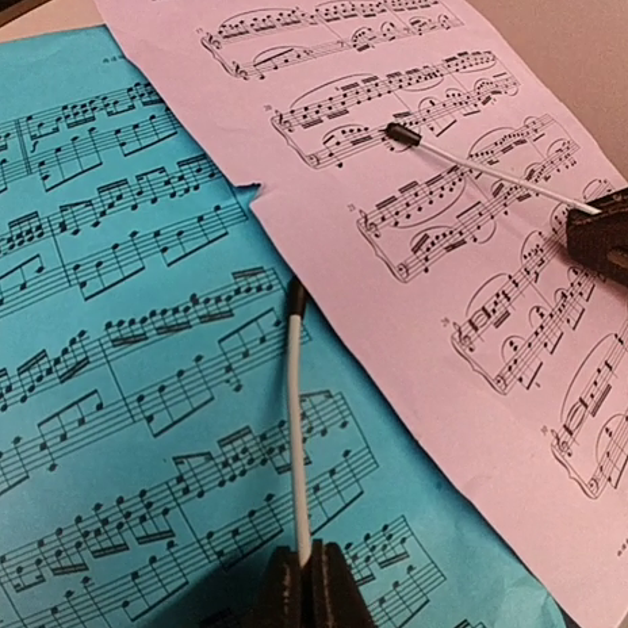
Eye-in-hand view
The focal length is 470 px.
Does nudging the pink page near <562, 401> toward the right edge of the picture mean closing in on the blue page near <84, 479> sideways?
Answer:
no
From the camera's perspective, should a hand pushing the blue page near <84, 479> sideways toward the gripper start on its left or right side?
Answer:
left
